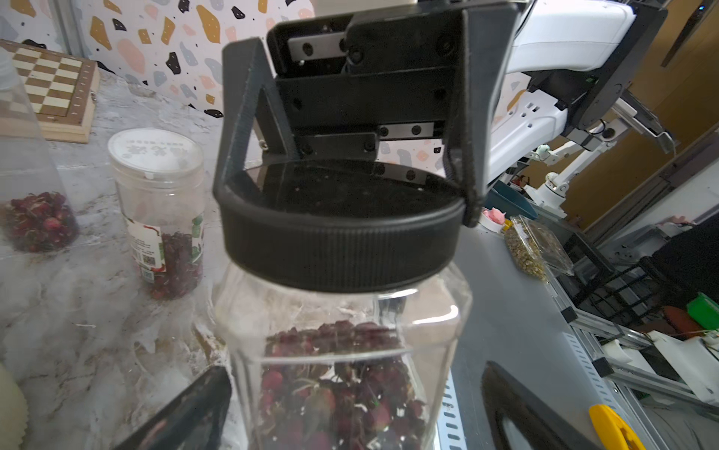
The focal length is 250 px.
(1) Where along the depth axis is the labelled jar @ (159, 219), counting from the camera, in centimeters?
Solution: 22 cm
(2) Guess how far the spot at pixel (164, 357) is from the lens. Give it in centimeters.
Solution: 26 cm
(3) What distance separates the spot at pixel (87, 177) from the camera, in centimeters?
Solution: 36 cm
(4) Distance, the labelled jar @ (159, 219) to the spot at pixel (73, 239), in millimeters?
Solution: 173 mm
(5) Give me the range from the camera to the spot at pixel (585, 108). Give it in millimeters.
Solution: 345 mm
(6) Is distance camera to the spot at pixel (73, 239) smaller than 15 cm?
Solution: no
